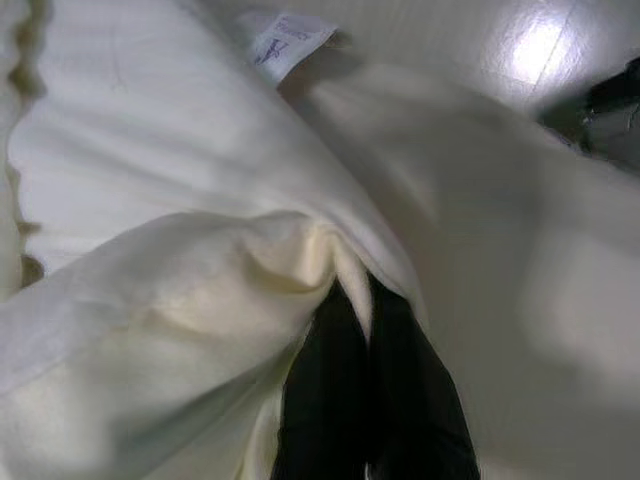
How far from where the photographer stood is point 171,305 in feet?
0.240

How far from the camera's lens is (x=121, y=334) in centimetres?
7.0

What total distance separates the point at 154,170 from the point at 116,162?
0.016m

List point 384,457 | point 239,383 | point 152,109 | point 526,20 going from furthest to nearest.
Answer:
point 526,20, point 152,109, point 239,383, point 384,457

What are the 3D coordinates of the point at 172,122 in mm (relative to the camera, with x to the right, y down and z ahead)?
(-43, -33, 116)

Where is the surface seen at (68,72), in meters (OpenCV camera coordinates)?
(-0.085, -0.056, 0.136)

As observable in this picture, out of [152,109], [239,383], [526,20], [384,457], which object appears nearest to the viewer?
[384,457]

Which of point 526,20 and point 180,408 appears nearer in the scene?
point 180,408

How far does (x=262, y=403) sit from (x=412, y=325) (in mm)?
40

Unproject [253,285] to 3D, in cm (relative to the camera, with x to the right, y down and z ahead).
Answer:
(-1.4, 0.9, 8.0)

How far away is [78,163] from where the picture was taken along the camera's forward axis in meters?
0.125

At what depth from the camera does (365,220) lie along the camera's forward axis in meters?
0.085

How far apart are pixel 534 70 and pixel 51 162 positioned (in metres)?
0.589

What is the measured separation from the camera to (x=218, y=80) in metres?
0.113

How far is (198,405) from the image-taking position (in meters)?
0.081

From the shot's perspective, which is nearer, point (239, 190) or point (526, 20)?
point (239, 190)

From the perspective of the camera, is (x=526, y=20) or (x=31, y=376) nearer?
(x=31, y=376)

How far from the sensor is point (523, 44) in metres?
0.538

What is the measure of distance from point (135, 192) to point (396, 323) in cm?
8.2

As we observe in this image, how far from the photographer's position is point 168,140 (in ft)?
0.378

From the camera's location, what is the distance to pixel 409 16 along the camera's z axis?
1.860 feet

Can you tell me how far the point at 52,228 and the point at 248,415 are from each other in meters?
0.088
